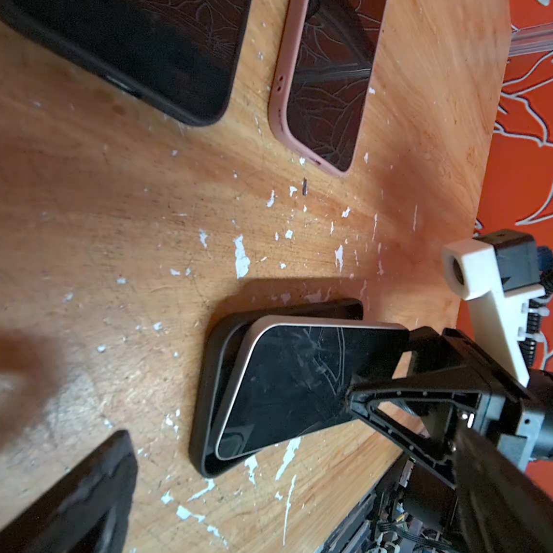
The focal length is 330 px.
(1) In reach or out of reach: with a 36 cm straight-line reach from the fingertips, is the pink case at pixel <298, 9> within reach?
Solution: Yes.
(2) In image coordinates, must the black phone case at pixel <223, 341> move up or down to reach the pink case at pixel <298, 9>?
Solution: Up.
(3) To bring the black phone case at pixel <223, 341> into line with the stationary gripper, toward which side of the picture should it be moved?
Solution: Right.
